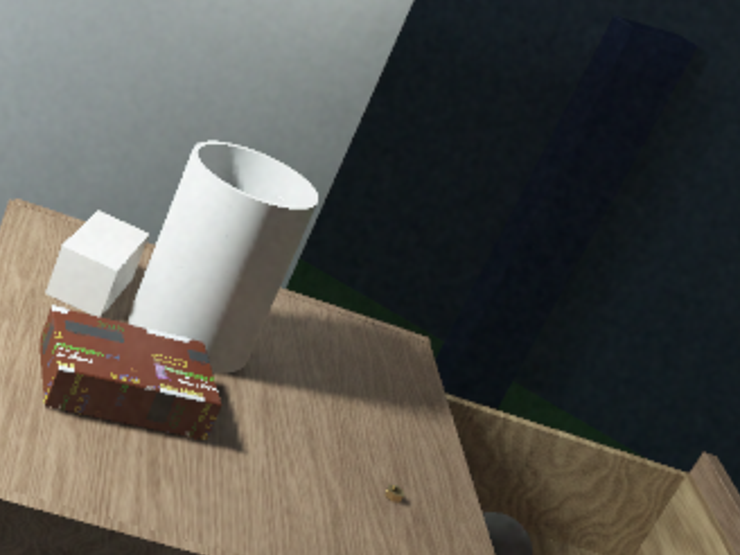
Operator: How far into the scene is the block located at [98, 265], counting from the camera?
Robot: 77.1 cm
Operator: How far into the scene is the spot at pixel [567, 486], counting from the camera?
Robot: 100.6 cm
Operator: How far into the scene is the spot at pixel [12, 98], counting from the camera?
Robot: 118.8 cm
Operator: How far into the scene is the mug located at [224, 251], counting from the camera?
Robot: 74.6 cm
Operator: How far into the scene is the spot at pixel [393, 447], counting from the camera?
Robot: 79.4 cm
